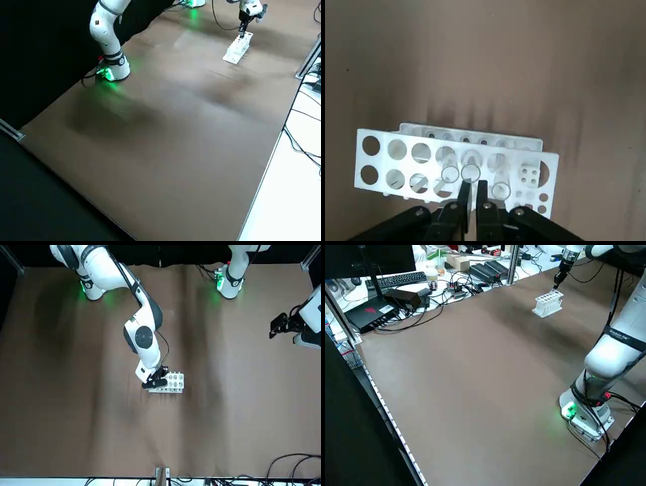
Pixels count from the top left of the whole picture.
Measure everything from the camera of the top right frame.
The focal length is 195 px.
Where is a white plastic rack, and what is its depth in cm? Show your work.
Location: (400, 150)
Edges: (356, 154), (555, 179)
Size in pixels = √((555 − 356)² + (179 − 154)²) = 201 px
Actual size ≈ 21.8 cm
Distance from the camera = focal length × actual size / size in pixels = 195 × 21.8 / 201 = 21.1 cm
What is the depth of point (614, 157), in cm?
27.8
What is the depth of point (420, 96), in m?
0.305
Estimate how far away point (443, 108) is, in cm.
30.2
